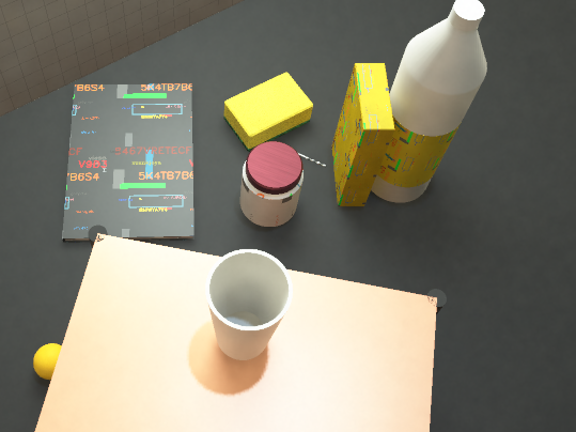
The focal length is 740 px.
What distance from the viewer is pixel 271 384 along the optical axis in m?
0.650

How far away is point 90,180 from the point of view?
0.936 meters

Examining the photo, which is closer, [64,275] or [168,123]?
[64,275]

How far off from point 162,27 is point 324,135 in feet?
1.493

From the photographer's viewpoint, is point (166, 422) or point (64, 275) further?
point (64, 275)

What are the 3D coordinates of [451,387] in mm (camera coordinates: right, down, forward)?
(188, 197, 869)

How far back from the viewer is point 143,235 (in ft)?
2.975

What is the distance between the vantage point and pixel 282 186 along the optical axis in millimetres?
860

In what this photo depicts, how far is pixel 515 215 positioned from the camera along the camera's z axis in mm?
988

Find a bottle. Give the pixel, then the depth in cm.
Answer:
(431, 99), 78.8 cm

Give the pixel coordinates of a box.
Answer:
(362, 134)

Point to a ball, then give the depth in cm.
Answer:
(46,359), 79.3 cm

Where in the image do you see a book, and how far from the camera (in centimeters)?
[130, 163], 95.4 centimeters

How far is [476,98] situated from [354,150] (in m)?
0.300

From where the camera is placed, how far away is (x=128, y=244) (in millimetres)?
698

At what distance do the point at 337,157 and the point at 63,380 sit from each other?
47.7 cm

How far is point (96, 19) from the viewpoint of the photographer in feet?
3.878

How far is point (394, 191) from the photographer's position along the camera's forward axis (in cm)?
95.6

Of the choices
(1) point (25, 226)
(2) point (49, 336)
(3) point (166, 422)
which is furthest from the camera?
(1) point (25, 226)

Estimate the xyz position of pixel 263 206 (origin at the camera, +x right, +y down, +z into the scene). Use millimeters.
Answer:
(-30, -11, 892)

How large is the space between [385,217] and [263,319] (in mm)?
347
